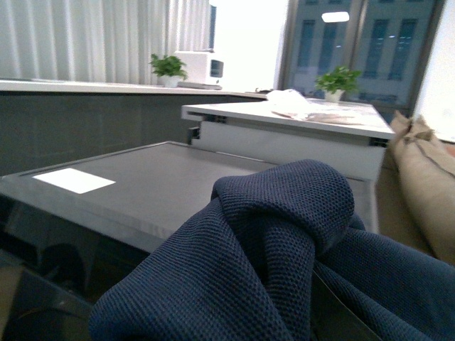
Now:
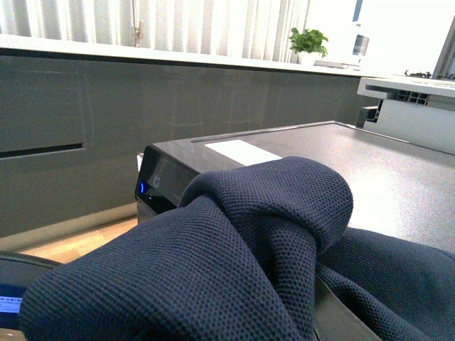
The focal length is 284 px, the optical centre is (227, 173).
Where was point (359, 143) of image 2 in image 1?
[178, 158]
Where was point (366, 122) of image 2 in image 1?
[193, 139]
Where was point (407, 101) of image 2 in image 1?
[216, 122]
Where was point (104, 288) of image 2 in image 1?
on the gripper
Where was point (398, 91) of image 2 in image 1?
[208, 115]
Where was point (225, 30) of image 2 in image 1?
[83, 56]
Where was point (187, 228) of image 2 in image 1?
on the gripper
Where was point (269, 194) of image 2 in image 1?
on the gripper
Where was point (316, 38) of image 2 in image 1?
[175, 63]
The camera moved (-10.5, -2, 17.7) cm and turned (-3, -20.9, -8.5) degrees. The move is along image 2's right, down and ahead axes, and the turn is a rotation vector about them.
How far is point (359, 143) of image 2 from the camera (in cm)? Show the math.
In image 1: (178, 158)
Lens distortion: small
With the camera's turn undone = (178, 158) rotated by (3, 20.9, 8.5) degrees = (286, 143)
Disparity in x = 286 - 359 = -73 px
Pixels from centre = 286 - 227 = 59 px
Depth = (focal length × move right - pixels from centre × move ahead) / disparity = (284 × (-10.5) - 59 × 17.7) / (-73) = (-2982 - 1044.3) / (-73) = -4026.3 / (-73) = 55.2 cm
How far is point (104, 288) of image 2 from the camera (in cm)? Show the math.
In image 1: it moves with the camera, so can't triangulate
Estimated depth ≈ 6.7 cm
